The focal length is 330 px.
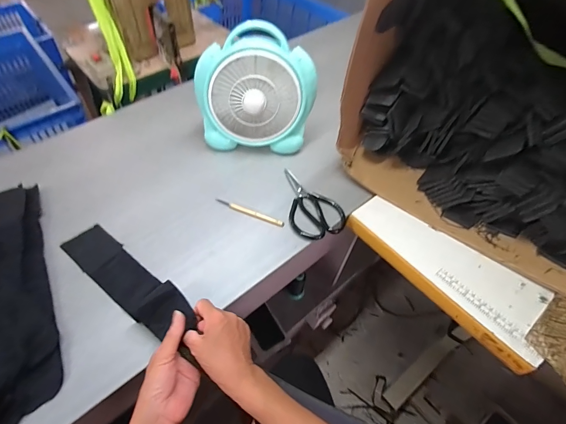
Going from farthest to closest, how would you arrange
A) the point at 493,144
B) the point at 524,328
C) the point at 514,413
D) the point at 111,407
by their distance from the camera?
1. the point at 514,413
2. the point at 493,144
3. the point at 524,328
4. the point at 111,407

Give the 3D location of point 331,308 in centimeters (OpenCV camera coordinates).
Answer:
(15.7, 32.3, 112.0)

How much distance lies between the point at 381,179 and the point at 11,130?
1208 millimetres

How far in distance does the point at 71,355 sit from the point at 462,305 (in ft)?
2.022

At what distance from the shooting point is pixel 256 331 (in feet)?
3.209

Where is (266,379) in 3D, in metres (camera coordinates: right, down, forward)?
(-0.023, 0.212, 0.415)

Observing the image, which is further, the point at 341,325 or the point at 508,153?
the point at 341,325

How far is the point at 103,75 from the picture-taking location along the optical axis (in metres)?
0.819

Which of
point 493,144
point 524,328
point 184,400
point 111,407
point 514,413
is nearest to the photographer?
point 184,400

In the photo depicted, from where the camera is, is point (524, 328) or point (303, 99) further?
point (303, 99)

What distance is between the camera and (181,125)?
762 mm

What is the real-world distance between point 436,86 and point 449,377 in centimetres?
93.3

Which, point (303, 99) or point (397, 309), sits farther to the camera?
point (397, 309)

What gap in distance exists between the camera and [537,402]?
118.8cm

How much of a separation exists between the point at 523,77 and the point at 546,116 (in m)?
0.092

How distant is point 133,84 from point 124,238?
1.678 feet

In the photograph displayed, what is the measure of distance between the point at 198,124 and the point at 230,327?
1.716ft

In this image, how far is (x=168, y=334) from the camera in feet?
1.390

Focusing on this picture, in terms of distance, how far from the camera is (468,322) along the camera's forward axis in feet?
1.833

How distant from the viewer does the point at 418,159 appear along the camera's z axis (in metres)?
0.721

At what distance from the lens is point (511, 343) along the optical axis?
0.533m

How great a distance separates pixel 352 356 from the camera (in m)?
1.211

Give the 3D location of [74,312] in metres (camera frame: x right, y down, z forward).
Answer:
(-0.338, 0.164, 0.496)
